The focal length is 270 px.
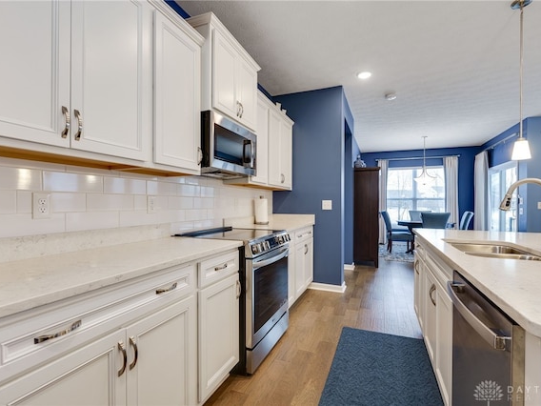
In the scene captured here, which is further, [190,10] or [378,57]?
[378,57]

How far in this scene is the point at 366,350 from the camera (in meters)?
2.08

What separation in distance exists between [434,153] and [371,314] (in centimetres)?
606

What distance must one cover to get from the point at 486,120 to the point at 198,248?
18.3 feet

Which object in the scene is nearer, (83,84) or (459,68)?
(83,84)

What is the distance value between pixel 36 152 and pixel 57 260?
458mm

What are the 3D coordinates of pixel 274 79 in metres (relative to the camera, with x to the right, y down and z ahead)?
(0.06, -1.48, 3.23)

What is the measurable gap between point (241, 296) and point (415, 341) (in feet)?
5.07

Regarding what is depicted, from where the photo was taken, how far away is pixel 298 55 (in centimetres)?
270

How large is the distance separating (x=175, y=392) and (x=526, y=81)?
461 centimetres

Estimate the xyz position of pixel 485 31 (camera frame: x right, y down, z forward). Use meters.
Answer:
(1.85, -1.47, 2.28)

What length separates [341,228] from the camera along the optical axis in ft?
11.3

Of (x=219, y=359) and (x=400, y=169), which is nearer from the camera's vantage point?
(x=219, y=359)

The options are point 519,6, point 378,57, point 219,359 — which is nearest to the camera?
point 219,359

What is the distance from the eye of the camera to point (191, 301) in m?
1.35

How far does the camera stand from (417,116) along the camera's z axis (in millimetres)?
4555

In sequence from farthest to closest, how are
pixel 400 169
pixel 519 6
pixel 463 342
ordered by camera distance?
pixel 400 169 > pixel 519 6 > pixel 463 342

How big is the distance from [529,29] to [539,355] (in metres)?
2.91

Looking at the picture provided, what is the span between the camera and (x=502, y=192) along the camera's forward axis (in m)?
6.00

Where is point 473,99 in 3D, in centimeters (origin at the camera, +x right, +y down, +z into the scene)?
(289, -146, 376)

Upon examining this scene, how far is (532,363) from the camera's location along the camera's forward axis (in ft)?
2.03

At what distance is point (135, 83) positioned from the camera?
4.61ft

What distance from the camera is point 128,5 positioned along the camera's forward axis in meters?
1.35
